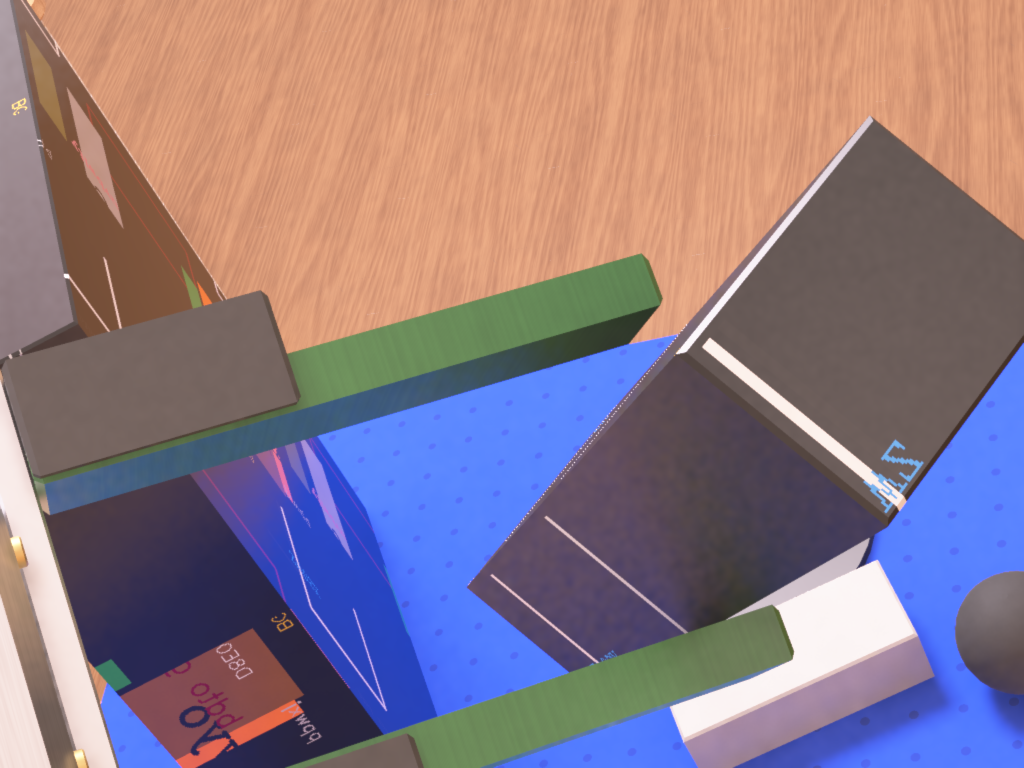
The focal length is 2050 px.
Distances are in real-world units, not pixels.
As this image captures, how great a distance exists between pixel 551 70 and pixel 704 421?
2.261 metres

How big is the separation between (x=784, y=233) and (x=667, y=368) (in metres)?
0.024

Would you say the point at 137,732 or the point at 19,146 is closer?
the point at 19,146

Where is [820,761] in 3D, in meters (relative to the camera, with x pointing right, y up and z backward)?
(0.103, -0.126, -0.685)

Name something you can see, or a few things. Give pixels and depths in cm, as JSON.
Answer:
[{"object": "block", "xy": [823, 678], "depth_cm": 67.7}]

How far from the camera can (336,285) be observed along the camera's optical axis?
237.3 cm

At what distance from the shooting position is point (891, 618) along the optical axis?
68.2 centimetres

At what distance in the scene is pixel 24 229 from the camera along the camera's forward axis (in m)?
0.554

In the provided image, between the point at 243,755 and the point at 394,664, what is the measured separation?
10.7 cm

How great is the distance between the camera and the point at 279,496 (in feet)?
2.197

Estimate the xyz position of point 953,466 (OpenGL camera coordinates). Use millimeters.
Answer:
(161, -30, -749)

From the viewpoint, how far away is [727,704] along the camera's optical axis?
2.243ft

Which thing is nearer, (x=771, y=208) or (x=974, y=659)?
(x=974, y=659)

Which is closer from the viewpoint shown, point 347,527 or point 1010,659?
point 1010,659

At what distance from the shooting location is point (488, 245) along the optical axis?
2316 mm

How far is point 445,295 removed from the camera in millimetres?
2285

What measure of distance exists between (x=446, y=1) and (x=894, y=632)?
6.940 ft

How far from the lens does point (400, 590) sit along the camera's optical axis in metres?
0.812
